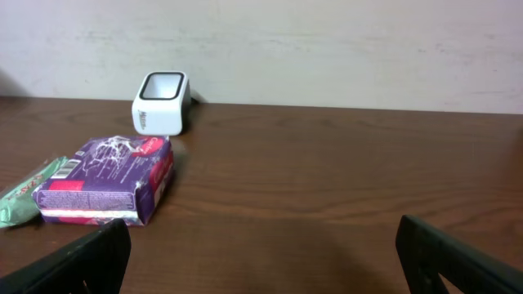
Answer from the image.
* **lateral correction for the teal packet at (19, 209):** left 26 cm
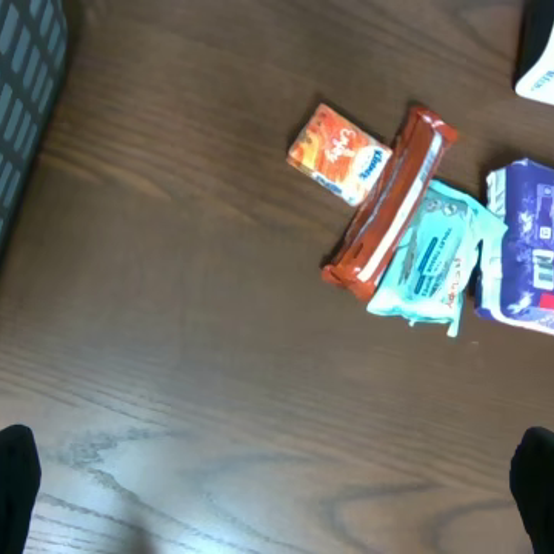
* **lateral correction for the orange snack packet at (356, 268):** right 7 cm
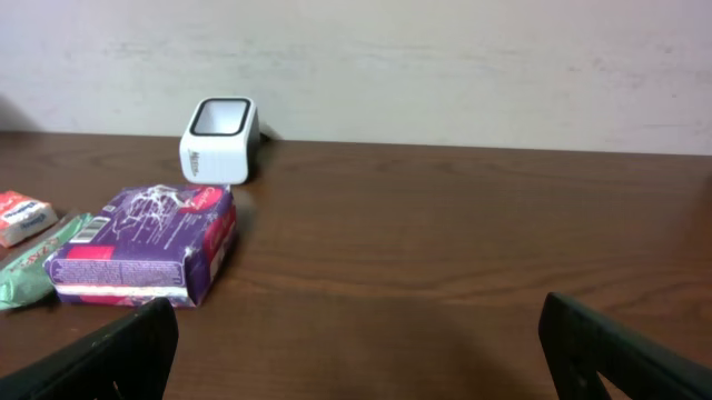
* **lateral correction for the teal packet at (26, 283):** left 26 cm
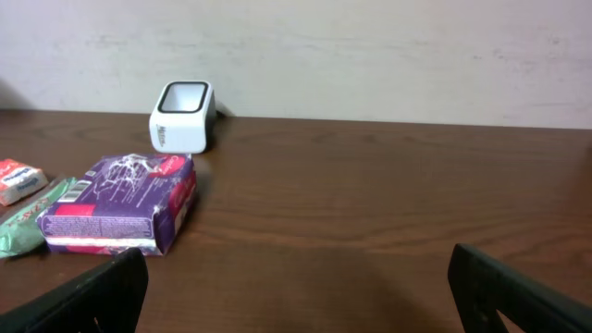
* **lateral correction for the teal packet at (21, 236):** left 26 cm
